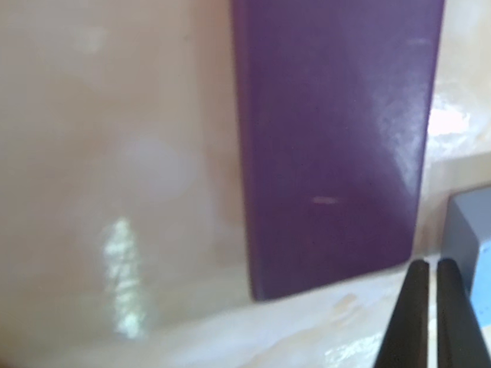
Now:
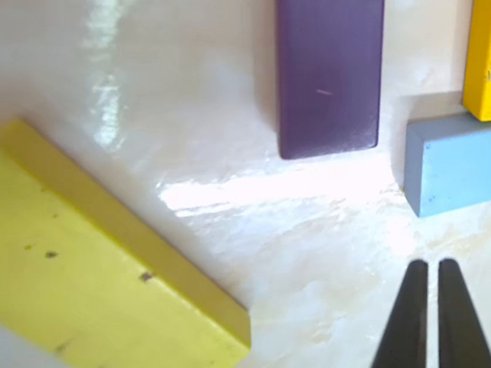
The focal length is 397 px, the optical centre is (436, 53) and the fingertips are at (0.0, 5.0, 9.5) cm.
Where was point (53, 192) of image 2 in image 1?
out of view
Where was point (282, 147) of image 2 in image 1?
[255, 287]
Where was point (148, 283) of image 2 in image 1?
out of view
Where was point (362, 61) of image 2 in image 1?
[395, 145]
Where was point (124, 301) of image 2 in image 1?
out of view
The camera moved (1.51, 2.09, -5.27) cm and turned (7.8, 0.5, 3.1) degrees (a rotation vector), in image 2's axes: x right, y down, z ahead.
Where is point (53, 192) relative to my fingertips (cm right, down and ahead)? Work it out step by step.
Match in image 1: out of view, so can't triangulate
Estimated depth ~ 9.3 cm
Right of the camera ~ -9.0 cm
Down from the camera ~ 3.1 cm
Offset = (right, down, depth) - fingertips = (-9.0, 3.1, 9.3) - (0.0, 5.0, 9.5) = (-9.0, -1.9, -0.2) cm
Is that point where the fingertips would close? no
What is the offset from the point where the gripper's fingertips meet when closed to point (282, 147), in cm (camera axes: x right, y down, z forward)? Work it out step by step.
Match in image 1: (255, 287)
Lens distortion: small
Corrected for the turn = (255, 287) rotated by (-7.8, -0.5, -3.1) degrees = (248, 379)
Parallax in y = 379 - 147 = 232 px
Pixels from centre = 379 - 53 = 326 px
Depth = (focal length * move down - pixels from centre * move ahead) / parallax = (397 * 2.09 - 326 * (-5.27)) / 232 = (829.73 - (-1718.02)) / 232 = 2547.75 / 232 = 11.0 cm
Right of the camera ~ -4.3 cm
Down from the camera ~ 2.4 cm
Offset = (right, down, depth) - fingertips = (-4.3, 2.4, 11.0) - (0.0, 5.0, 9.5) = (-4.3, -2.6, 1.5) cm
Is that point where the fingertips would close? no
